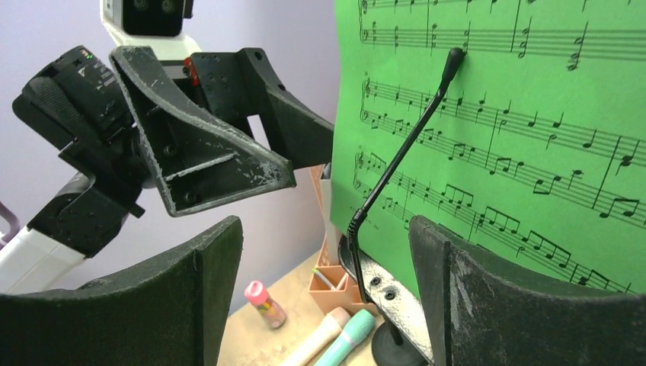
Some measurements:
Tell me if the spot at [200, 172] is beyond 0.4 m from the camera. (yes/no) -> no
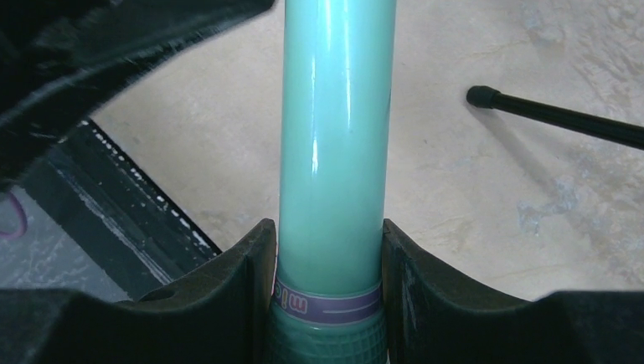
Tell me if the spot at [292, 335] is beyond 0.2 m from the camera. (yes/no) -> no
